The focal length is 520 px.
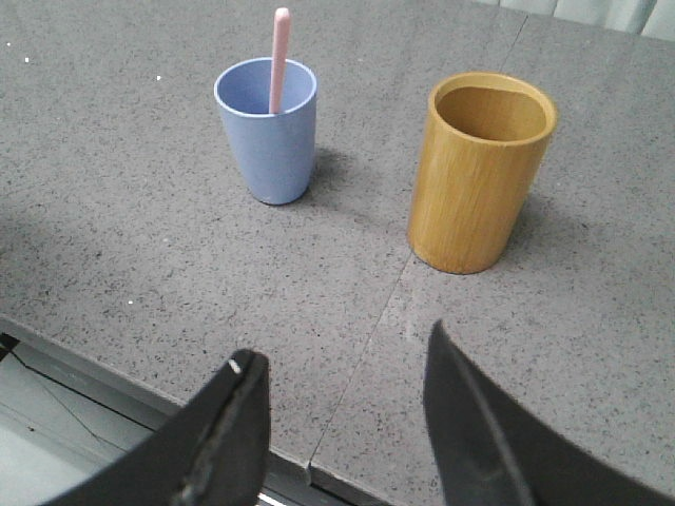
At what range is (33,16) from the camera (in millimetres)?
686

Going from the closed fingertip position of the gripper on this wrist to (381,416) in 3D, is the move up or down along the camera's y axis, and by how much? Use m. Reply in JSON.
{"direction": "down", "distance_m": 0.083}

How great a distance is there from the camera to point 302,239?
0.436 metres

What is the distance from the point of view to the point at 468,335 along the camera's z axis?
1.237ft

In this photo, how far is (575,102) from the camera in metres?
0.561

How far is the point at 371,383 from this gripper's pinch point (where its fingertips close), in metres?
0.247

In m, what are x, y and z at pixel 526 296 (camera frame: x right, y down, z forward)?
(0.147, 0.043, 0.399)

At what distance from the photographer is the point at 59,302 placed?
0.395m

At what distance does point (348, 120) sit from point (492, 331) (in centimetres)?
27.1

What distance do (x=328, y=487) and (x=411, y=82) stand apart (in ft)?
1.412

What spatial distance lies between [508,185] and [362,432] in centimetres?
18.5

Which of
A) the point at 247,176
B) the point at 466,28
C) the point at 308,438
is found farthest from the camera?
the point at 466,28

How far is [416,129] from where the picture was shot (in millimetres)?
532

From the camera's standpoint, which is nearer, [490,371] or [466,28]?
[490,371]

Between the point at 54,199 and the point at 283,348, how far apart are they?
26.1 cm

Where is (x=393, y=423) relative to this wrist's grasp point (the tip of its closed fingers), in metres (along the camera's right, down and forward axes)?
(0.035, 0.086, 0.220)

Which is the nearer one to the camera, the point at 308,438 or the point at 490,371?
the point at 308,438

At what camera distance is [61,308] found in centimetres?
39.2

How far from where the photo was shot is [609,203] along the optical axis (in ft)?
1.520

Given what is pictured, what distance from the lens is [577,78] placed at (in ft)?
1.937

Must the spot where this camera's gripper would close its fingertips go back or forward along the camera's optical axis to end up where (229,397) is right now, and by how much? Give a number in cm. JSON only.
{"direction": "back", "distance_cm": 2.7}

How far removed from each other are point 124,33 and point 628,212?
1.982 ft

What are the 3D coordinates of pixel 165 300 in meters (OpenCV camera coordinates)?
(-0.129, 0.046, 0.397)

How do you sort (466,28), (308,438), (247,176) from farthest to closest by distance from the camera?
(466,28)
(247,176)
(308,438)

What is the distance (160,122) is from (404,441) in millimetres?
396

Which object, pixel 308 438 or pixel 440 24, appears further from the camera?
pixel 440 24

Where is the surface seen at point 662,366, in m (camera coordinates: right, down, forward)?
(0.227, 0.087, 0.361)
